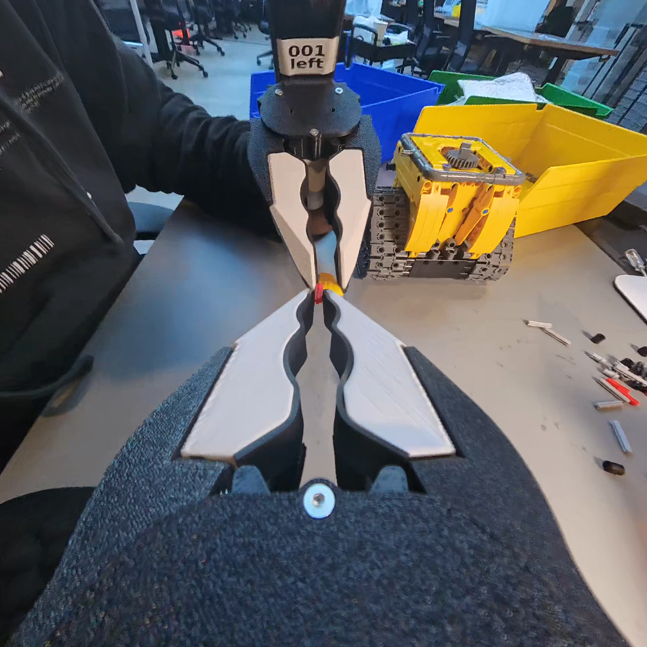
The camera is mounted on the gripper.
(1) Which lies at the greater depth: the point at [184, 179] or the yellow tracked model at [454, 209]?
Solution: the point at [184, 179]
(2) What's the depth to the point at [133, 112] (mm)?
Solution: about 305 mm
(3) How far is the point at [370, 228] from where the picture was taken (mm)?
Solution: about 269 mm
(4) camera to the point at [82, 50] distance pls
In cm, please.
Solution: about 25.3 cm
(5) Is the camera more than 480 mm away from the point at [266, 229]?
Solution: no
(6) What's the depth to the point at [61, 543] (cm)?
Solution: about 13.5 cm
